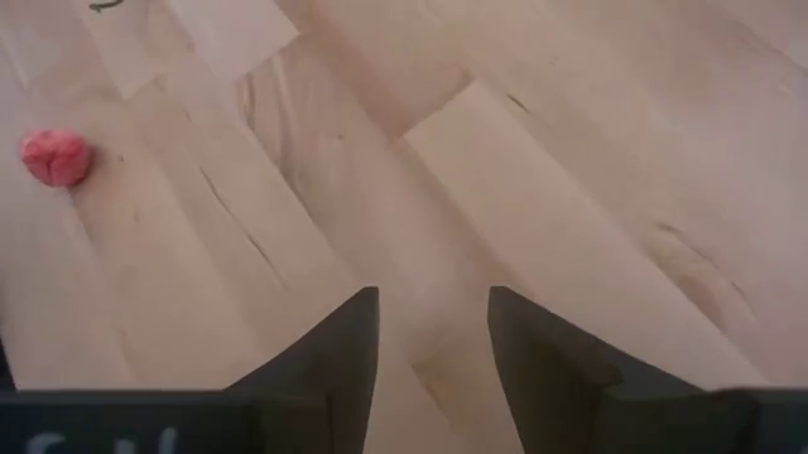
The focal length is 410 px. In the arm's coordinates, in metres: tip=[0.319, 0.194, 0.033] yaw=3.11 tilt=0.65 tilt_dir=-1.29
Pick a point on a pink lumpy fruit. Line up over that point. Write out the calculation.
Pink lumpy fruit: pixel (54, 150)
Spot straight below the gripper: (456, 309)
Offset right in the image: about -0.180 m
Offset up in the image: about 0.073 m
Image right, in the arm's axes = (cos(yaw), sin(yaw)) = (cos(3.11), sin(3.11)) = (-1.000, 0.032)
Image up, in the arm's axes = (-sin(yaw), cos(yaw)) = (-0.032, -1.000)
Move = offset right * image right + offset up * image up = -0.180 * (-1.000, 0.032) + 0.073 * (-0.032, -1.000) = (0.178, -0.079) m
New position = tip + move = (0.319, 0.194) + (0.178, -0.079) = (0.497, 0.115) m
Distance to move = sqrt(0.178^2 + (-0.079)^2) = 0.195 m
Lined up already (within 0.02 m)? 0.195 >= 0.02, so no
